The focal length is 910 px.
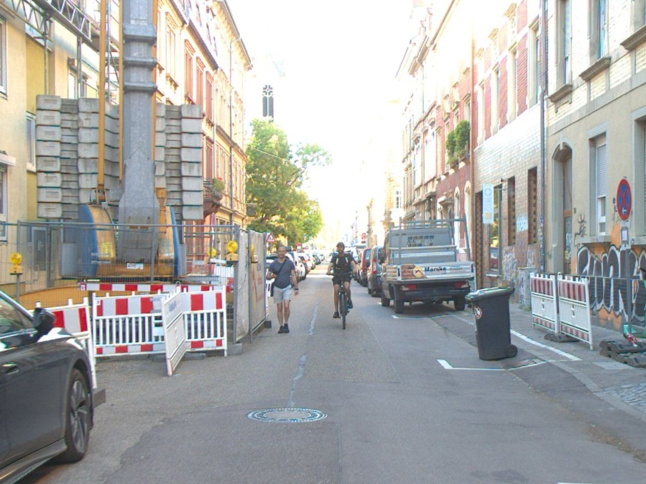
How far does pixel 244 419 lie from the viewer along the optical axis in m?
8.53

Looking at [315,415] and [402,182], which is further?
[402,182]

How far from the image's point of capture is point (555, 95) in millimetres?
21849

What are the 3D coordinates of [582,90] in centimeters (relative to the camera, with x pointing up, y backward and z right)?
(323, -2003, 580)

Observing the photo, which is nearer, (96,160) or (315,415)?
(315,415)

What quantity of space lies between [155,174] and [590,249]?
924cm

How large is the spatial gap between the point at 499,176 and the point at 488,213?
157cm

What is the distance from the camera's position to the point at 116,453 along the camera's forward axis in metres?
7.54

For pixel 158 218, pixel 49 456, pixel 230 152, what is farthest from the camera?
pixel 230 152

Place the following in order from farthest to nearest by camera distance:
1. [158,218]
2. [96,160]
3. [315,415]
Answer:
[96,160]
[158,218]
[315,415]

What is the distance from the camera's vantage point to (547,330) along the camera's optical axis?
693 inches

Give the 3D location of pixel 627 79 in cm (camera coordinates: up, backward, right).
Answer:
(294, -1692, 576)

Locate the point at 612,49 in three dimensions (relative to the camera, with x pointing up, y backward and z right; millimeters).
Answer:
(3656, -17828, 5767)

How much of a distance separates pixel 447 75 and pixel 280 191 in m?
37.5

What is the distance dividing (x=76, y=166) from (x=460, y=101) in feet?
78.0

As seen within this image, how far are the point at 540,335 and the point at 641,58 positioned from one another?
16.9 ft

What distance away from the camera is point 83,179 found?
18277mm

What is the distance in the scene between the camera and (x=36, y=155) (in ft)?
68.1

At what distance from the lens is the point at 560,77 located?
22.1 meters

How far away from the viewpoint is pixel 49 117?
18084 mm

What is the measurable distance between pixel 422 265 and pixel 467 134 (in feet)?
44.9

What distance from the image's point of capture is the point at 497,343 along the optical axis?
1401cm

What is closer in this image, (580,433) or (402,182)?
(580,433)
